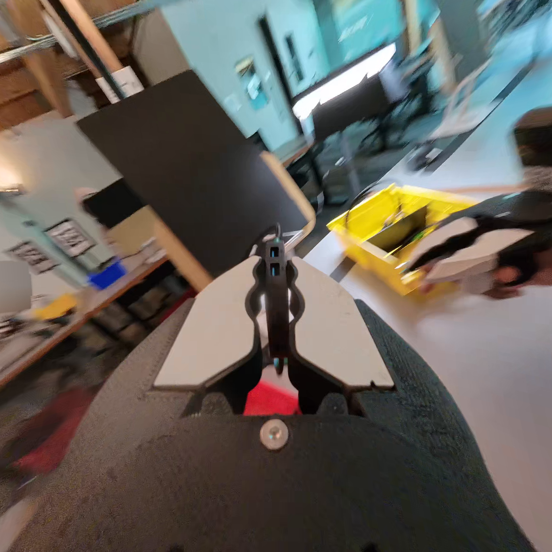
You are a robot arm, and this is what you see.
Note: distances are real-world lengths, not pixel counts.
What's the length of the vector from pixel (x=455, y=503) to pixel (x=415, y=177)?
998 millimetres
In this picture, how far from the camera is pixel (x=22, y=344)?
1482 millimetres
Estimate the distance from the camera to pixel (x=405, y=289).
476 millimetres
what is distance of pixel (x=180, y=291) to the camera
2148 millimetres
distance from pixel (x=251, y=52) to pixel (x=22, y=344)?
5573 millimetres
